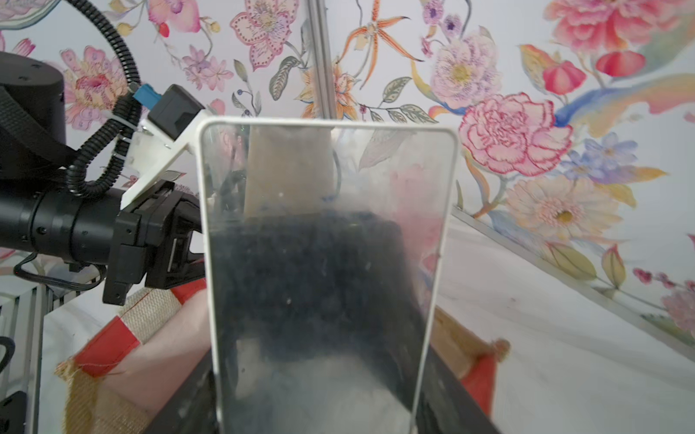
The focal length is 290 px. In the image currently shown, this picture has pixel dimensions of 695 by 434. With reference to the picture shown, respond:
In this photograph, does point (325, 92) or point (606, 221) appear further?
point (325, 92)

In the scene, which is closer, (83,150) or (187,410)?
(187,410)

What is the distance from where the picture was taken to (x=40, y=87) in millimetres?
143

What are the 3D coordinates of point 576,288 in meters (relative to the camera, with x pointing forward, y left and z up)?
(0.481, -0.339, -0.098)

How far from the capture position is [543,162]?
17.72 inches

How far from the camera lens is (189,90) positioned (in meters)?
0.554

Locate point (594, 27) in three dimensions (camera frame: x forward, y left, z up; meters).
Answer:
(0.341, -0.274, 0.199)

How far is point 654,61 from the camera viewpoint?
325 mm

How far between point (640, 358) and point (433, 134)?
0.502 metres

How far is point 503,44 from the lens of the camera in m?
0.412

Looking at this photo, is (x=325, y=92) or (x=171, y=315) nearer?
(x=171, y=315)

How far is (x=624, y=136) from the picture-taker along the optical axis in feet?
1.225

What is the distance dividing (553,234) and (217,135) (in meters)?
0.553

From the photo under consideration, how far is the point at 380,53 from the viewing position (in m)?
0.573

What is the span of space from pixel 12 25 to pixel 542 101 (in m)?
0.781

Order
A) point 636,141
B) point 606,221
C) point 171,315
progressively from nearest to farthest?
1. point 171,315
2. point 636,141
3. point 606,221

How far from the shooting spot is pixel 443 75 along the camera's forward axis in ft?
1.627

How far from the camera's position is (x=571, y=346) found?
1.361 ft

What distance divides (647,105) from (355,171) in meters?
0.441

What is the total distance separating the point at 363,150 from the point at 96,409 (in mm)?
264

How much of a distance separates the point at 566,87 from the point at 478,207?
22.9 cm

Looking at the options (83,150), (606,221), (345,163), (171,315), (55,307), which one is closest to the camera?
(345,163)

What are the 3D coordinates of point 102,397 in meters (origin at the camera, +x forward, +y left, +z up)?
(0.204, 0.180, -0.124)
